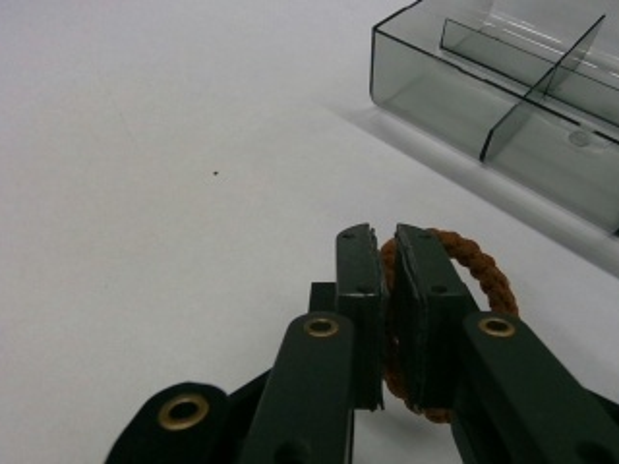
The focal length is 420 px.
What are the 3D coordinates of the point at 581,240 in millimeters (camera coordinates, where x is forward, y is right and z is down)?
(155, 106, 3)

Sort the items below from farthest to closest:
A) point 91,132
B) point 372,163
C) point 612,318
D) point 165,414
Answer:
point 91,132 > point 372,163 > point 612,318 > point 165,414

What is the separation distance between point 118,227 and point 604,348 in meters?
0.18

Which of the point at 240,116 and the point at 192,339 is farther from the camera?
the point at 240,116

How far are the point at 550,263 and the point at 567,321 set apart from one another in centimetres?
2.3

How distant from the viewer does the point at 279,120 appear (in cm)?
20.5

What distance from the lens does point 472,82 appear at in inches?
5.83

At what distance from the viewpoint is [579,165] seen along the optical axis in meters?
0.14

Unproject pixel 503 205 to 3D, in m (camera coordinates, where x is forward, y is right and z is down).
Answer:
(0.167, 0.081, -0.011)

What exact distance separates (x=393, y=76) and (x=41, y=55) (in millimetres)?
201

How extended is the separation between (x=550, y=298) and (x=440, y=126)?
82mm

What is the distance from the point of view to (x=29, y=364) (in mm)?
142

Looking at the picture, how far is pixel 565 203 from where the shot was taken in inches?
6.12

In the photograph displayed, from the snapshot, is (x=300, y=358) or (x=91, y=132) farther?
(x=91, y=132)

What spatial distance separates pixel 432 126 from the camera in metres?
0.18

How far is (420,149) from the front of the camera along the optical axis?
0.19 meters

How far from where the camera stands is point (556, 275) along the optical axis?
0.15m

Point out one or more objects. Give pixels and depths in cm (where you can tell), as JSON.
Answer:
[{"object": "brown braided ring", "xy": [476, 265]}, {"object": "organizer box", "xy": [614, 107], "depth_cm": 17.2}]
